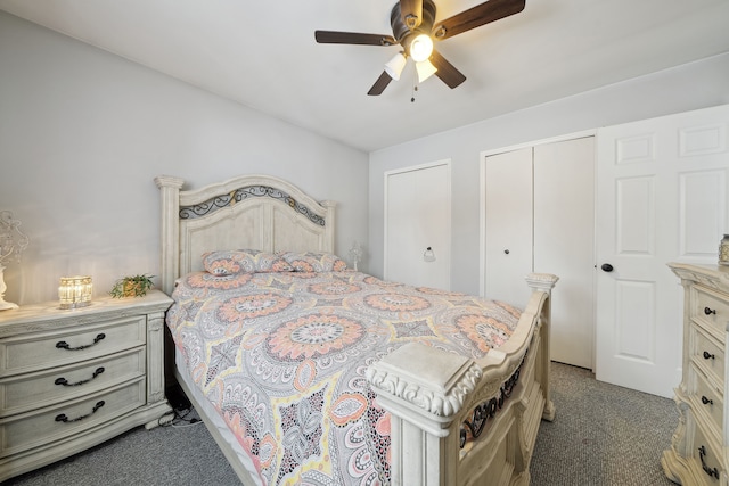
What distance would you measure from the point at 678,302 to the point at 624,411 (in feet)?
2.93

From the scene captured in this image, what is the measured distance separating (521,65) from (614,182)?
1209 mm

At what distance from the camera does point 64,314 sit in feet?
4.50

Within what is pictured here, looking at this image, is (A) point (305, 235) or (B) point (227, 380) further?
(A) point (305, 235)

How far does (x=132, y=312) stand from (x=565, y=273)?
339 cm

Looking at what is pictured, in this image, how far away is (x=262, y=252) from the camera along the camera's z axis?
8.00ft

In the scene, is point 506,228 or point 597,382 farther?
point 506,228

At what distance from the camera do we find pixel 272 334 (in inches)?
43.2

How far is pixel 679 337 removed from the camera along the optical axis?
6.23 feet

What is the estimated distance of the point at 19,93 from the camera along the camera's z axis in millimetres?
1599

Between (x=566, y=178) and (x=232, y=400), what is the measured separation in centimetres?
303

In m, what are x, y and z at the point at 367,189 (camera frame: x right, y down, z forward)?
(0.04, -0.81, 3.95)

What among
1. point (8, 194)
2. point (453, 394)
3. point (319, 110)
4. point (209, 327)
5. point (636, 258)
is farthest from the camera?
point (319, 110)

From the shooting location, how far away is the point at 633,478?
128 centimetres

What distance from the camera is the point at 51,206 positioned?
1690 mm

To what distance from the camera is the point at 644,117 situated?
2100mm

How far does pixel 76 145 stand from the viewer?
177 cm

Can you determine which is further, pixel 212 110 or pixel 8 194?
pixel 212 110

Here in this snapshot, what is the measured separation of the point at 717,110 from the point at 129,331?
13.3 feet

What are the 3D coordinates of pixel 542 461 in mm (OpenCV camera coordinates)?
(938, 1150, 1379)

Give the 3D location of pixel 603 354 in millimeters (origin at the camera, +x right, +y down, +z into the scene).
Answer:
(1959, 916, 2152)

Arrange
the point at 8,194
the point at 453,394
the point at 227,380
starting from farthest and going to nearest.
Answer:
the point at 8,194 → the point at 227,380 → the point at 453,394

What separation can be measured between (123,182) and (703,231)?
4184 millimetres
